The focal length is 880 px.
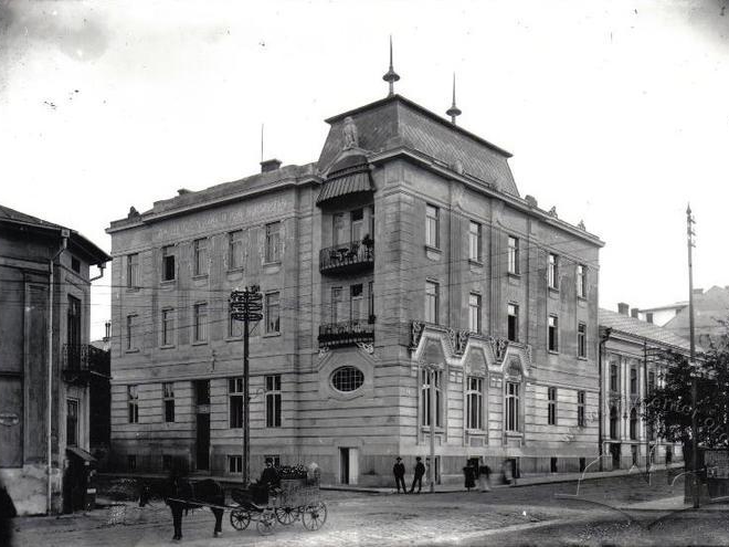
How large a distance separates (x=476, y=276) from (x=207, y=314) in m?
13.1

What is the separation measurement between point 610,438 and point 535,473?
480 inches

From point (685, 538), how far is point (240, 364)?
26.5 metres

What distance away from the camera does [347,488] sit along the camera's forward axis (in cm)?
3519

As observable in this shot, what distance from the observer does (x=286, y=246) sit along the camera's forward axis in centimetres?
4065

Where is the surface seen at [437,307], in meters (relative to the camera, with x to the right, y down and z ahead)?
(3.26, 1.52, 39.13)

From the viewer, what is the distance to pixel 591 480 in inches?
1699

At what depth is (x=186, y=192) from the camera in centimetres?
4813

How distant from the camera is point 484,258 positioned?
138ft

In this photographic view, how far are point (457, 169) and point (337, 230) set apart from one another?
20.1ft

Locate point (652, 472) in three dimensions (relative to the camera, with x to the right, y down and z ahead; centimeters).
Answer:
(1664, 1150, 5098)

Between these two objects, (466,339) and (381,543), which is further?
(466,339)

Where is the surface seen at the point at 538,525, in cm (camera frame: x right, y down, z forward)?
(422, 611, 2142)

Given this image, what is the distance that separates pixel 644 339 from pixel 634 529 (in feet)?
135

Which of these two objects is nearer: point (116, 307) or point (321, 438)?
point (321, 438)

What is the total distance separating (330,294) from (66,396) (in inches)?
640

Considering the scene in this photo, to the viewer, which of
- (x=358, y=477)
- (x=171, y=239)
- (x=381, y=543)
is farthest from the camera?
(x=171, y=239)

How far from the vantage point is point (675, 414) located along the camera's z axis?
1375 inches

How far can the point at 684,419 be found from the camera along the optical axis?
113 feet

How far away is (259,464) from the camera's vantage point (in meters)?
40.6

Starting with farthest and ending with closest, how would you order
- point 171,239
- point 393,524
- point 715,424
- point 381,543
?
point 171,239 > point 715,424 > point 393,524 > point 381,543

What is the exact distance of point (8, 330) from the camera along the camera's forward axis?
72.3 ft

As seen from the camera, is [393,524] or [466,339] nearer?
[393,524]
